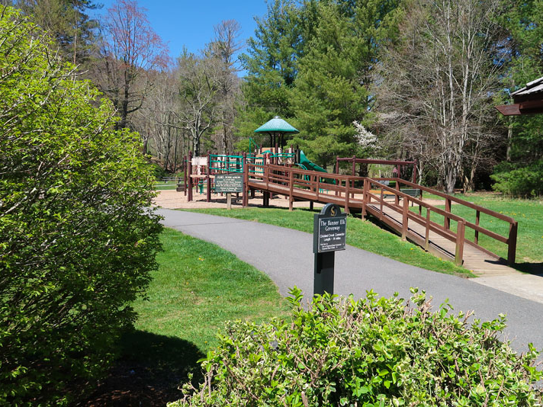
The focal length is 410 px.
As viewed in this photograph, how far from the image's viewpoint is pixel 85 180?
2.97m

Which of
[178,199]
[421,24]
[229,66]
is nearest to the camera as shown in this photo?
[178,199]

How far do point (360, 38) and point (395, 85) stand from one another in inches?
235

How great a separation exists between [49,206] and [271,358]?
1.77 metres

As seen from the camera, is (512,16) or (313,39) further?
(313,39)

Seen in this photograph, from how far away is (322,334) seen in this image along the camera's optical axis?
7.82 feet

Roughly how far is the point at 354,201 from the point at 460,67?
58.0ft

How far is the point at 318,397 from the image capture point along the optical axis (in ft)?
7.52

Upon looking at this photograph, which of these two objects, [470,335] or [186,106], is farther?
[186,106]

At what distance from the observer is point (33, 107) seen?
8.65 feet

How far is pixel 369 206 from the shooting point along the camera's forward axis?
12770 millimetres

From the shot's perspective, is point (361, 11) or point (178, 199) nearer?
point (178, 199)

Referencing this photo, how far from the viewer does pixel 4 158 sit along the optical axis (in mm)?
2623

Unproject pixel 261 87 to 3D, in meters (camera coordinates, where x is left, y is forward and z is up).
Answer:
(0.92, 36.83, 10.50)

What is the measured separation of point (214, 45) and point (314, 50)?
15159 millimetres

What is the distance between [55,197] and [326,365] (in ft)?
6.79

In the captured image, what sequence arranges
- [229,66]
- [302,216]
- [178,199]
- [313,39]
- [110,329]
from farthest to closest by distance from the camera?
[229,66] > [313,39] > [178,199] > [302,216] > [110,329]

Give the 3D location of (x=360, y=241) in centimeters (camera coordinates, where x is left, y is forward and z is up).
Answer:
(-223, 1021, -97)

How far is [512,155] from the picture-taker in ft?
91.0

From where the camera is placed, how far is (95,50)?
105 feet

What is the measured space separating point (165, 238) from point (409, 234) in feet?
20.2

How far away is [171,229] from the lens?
11.4 meters

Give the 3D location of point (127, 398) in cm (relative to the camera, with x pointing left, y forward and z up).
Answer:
(127, 364, -173)
